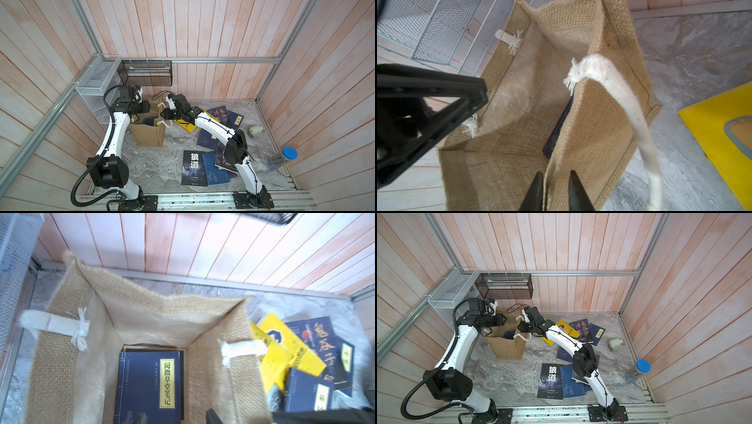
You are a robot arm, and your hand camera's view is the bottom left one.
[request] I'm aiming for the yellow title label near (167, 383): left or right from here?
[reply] Left
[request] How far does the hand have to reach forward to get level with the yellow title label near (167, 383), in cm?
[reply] Around 16 cm
